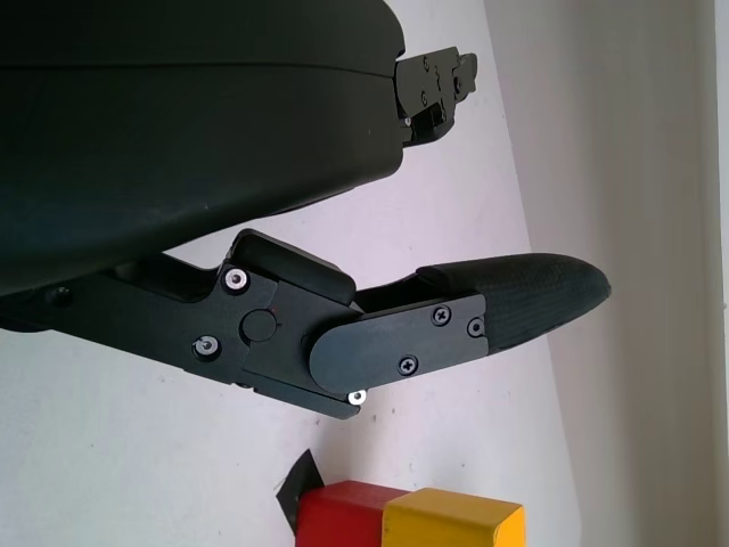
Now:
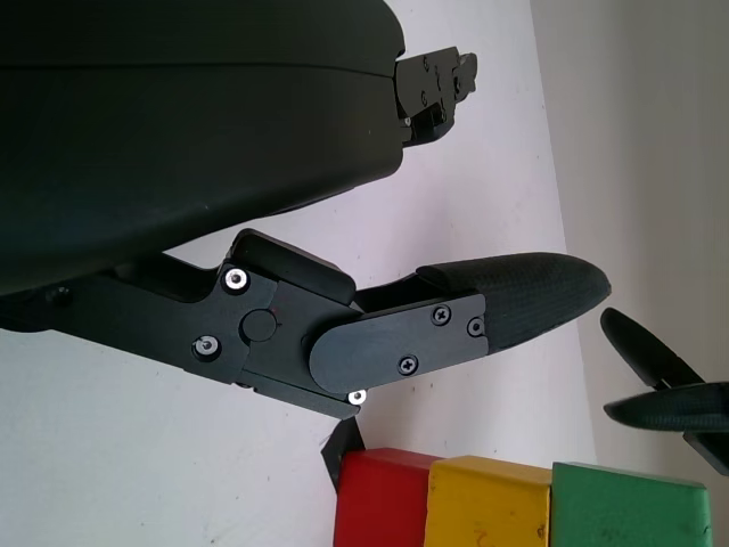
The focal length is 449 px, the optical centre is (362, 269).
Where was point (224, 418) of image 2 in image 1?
[169, 477]
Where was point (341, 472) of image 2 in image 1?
[298, 514]
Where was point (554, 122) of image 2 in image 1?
[516, 132]
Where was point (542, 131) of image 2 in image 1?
[505, 141]
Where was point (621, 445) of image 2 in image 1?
[593, 444]
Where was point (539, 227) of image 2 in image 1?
[504, 238]
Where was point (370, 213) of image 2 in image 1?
[323, 247]
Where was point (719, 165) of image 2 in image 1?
[674, 173]
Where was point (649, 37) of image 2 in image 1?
[603, 48]
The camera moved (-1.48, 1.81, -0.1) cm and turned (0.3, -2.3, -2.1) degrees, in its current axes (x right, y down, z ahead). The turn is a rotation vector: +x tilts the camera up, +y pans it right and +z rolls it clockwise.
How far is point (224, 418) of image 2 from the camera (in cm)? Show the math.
Match in image 1: (169, 477)
Lens distortion: small
Corrected for the turn = (169, 477) rotated by (-0.3, 2.3, 2.1) degrees = (182, 470)
Parallax in y = 470 - 418 = 52 px
Pixels from centre = 470 - 269 = 201 px
Depth = (focal length × move down - pixels from centre × move ahead) / parallax = (449 × 1.81 - 201 × (-0.1)) / 52 = (812.69 - (-20.1)) / 52 = 832.79 / 52 = 16.0 cm
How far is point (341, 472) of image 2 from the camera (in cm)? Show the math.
Match in image 1: (298, 514)
Lens distortion: small
Corrected for the turn = (298, 514) rotated by (-0.3, 2.3, 2.1) degrees = (307, 514)
Parallax in y = 514 - 472 = 42 px
Pixels from centre = 514 - 269 = 245 px
Depth = (focal length × move down - pixels from centre × move ahead) / parallax = (449 × 1.81 - 245 × (-0.1)) / 42 = (812.69 - (-24.5)) / 42 = 837.19 / 42 = 19.9 cm
